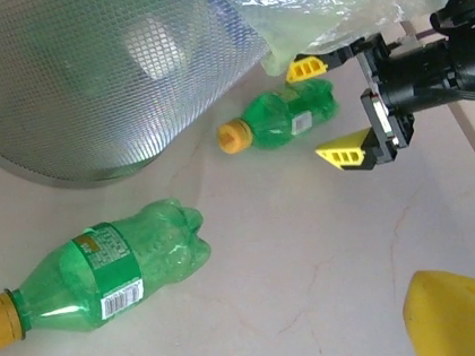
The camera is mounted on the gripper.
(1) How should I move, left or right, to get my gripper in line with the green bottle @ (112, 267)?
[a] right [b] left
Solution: b
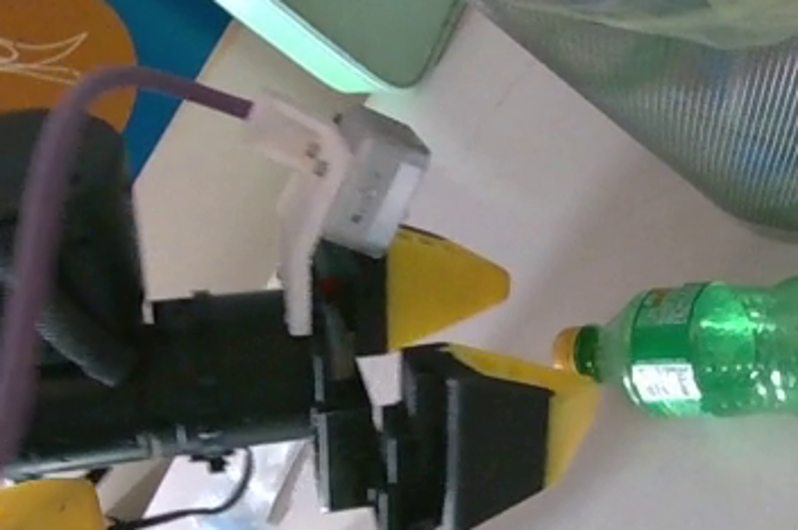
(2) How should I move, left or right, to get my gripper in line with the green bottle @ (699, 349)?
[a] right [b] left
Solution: a
